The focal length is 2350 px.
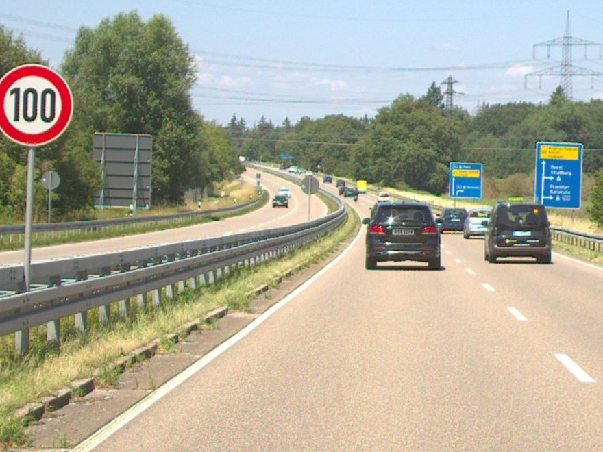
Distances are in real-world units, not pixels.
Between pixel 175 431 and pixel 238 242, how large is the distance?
92.8 ft

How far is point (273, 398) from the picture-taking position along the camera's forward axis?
62.4 feet

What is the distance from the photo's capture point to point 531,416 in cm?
1737

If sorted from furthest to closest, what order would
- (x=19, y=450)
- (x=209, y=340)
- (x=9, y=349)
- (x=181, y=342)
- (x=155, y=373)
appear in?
(x=209, y=340), (x=181, y=342), (x=155, y=373), (x=9, y=349), (x=19, y=450)

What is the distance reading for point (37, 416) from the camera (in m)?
15.2

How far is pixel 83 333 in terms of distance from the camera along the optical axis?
81.2 feet

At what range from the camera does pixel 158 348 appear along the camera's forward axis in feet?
77.1

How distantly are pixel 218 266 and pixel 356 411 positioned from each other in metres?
20.0

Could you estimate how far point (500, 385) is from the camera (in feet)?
66.1

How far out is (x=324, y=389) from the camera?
20.0 m

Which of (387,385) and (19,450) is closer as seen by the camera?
(19,450)

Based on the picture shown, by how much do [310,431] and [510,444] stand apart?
1676mm

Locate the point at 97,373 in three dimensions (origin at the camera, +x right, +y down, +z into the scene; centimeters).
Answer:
(-170, 123, 1975)

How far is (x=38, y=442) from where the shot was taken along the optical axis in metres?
15.0

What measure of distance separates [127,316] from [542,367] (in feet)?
20.0

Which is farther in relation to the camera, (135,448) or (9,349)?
(9,349)

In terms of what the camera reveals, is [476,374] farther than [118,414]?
Yes

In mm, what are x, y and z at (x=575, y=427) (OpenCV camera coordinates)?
(1918, 1400, 16400)

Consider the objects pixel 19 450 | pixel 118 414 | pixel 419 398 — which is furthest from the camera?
pixel 419 398

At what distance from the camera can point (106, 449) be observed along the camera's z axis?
14930mm

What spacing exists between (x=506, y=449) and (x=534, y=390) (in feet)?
15.9

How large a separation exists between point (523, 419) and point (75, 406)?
3.33 meters

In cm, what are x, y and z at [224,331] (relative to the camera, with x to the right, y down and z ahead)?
(-94, 128, 2856)
